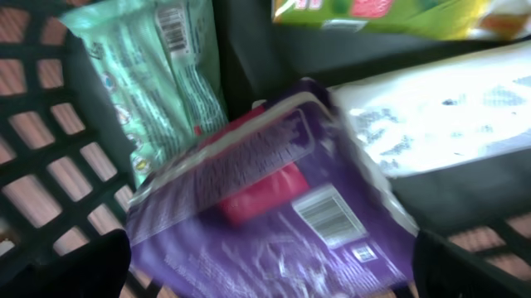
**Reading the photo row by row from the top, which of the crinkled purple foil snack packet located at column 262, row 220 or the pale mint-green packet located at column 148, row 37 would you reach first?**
the pale mint-green packet

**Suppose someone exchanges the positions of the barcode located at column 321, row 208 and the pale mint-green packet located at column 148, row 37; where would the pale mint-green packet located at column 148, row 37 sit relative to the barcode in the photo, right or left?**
right

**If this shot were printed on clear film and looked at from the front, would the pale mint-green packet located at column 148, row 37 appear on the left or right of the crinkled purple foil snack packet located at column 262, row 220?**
left

